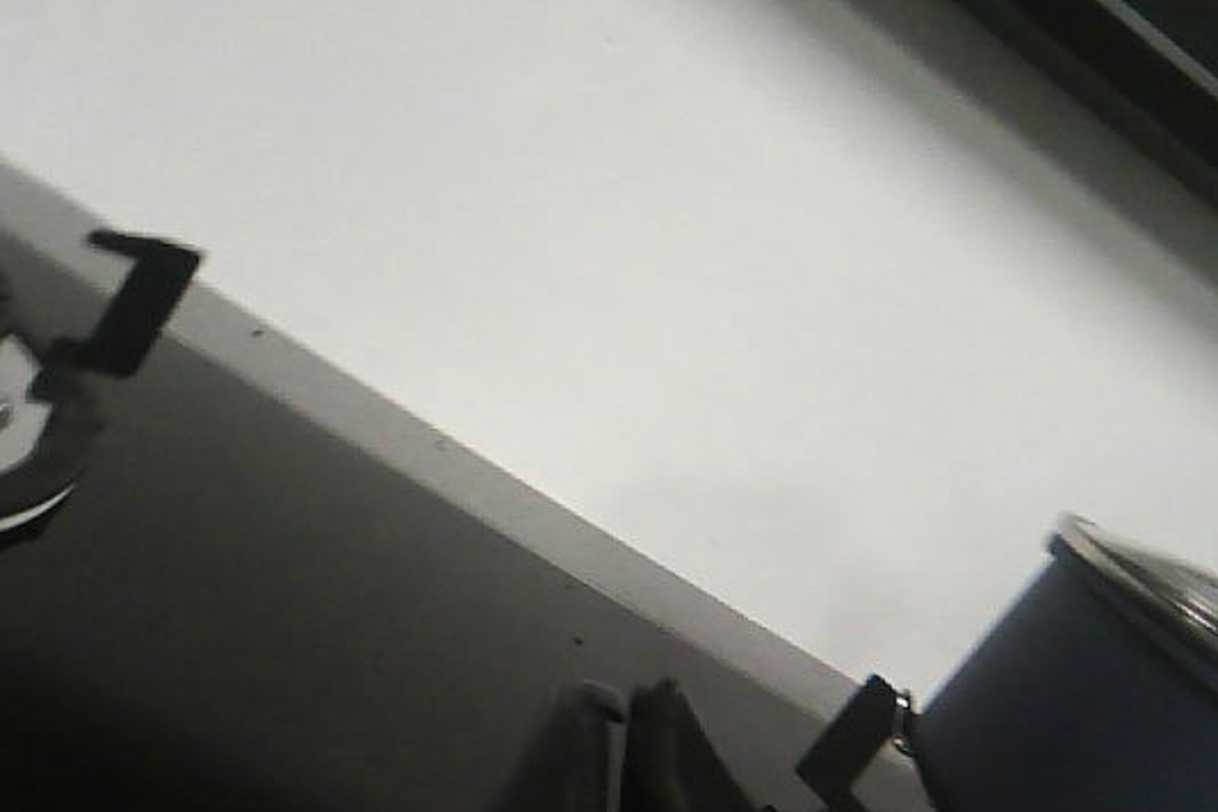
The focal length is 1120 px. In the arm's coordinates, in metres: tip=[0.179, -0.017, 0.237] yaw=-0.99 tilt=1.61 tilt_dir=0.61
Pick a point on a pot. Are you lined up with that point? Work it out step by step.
Pot: at (1134, 792)
Spot straight below the gripper: below the image
Error right in the image ~ 0.172 m
Error up in the image ~ 0.151 m
Image right, in the arm's axes = (cos(yaw), sin(yaw)) = (cos(-0.99), sin(-0.99)) = (0.549, -0.836)
Image up, in the arm's axes = (-sin(yaw), cos(yaw)) = (0.836, 0.549)
Move = error right * image right + error up * image up = 0.172 * (0.549, -0.836) + 0.151 * (0.836, 0.549) = (0.221, -0.061) m
Target = tip + move = (0.179, -0.017) + (0.221, -0.061) = (0.400, -0.078) m
Distance to move = sqrt(0.221**2 + (-0.061)**2) = 0.229 m
Lined up (within 0.02 m)? 0.229 >= 0.02, so no
